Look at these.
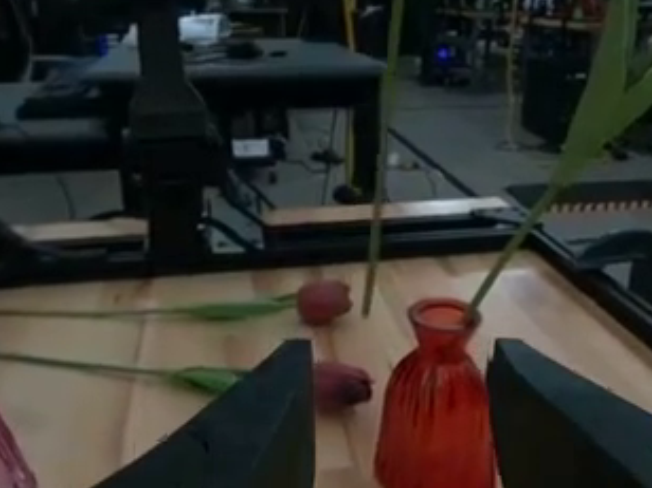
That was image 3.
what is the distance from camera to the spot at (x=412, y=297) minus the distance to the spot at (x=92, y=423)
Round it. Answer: 17 cm.
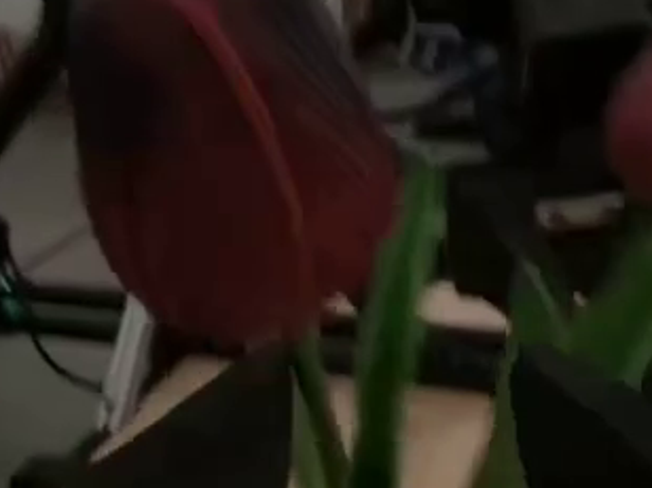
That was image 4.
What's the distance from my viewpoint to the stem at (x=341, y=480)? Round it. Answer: 13 cm.
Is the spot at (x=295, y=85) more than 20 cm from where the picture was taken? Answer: No.
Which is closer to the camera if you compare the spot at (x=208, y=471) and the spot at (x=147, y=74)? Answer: The spot at (x=208, y=471).
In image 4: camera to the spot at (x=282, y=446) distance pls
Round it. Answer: 9 cm.
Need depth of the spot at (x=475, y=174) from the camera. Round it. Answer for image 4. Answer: 26 cm.
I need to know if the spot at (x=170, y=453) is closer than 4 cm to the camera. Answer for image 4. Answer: No.
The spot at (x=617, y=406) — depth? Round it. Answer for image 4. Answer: 8 cm.
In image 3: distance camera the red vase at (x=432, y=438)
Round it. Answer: 35 cm.
